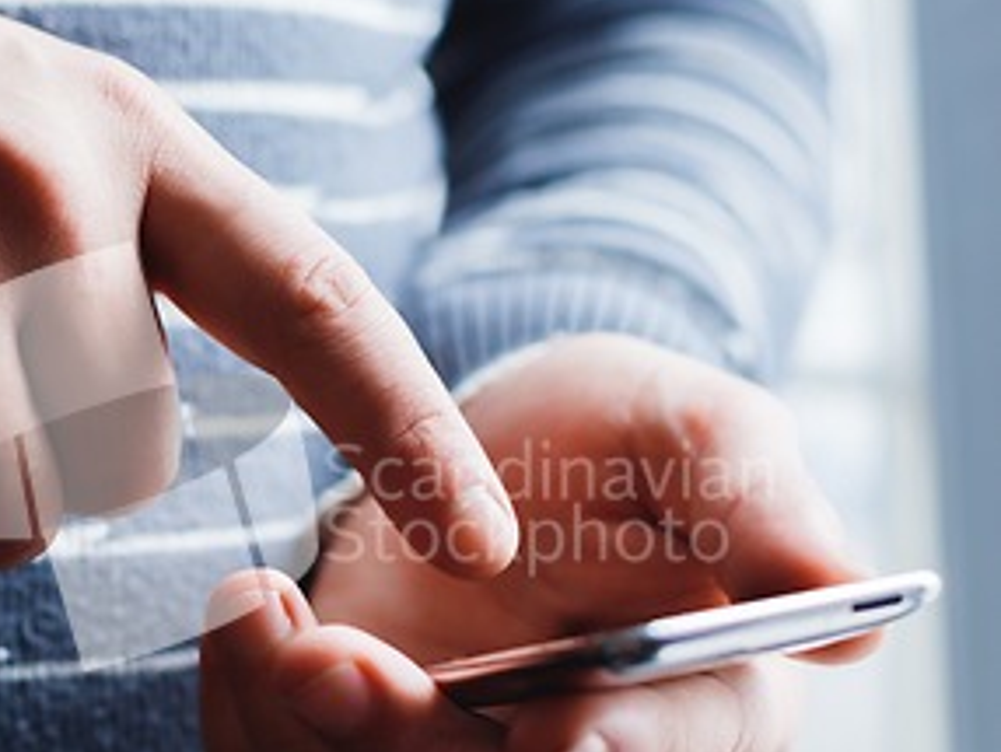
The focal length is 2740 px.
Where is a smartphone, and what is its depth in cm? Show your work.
Location: (684, 641)
Edges: (439, 687), (939, 589)
Apparent size = √((939 − 439)² + (687 − 589)²) = 510 px
Physical size ≈ 10.5 cm
Distance from the camera = focal length × physical size ÷ apparent size = 2740 × 10.5 ÷ 510 = 56.4 cm
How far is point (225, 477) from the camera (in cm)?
70.0
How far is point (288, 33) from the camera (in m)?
0.74
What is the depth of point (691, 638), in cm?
54.4
